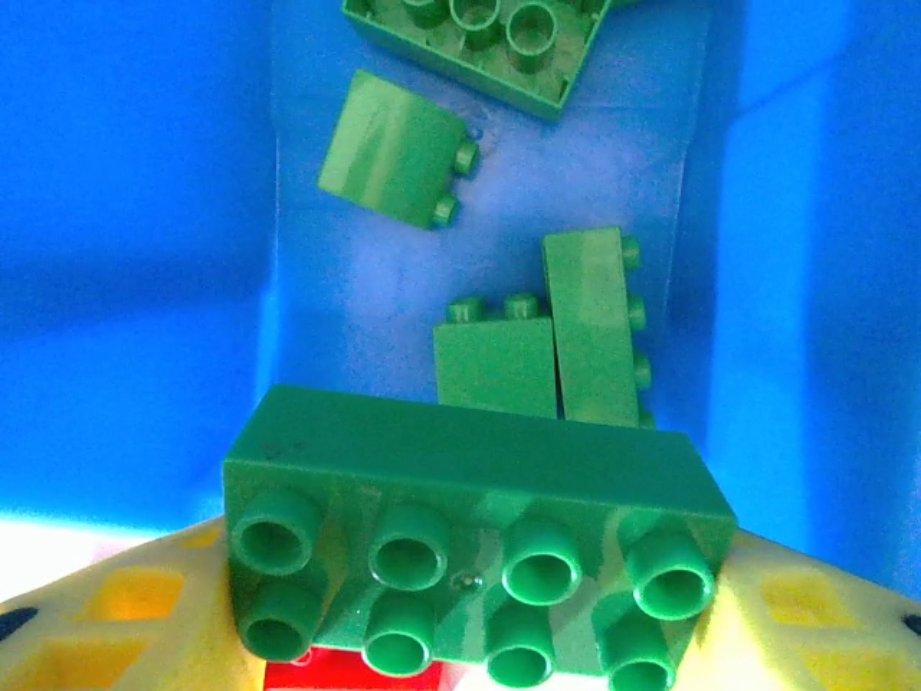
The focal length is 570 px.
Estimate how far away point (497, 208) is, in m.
0.17
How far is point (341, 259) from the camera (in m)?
0.18
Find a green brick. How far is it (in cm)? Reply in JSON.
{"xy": [407, 533], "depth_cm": 6.6}
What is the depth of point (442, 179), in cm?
16.3
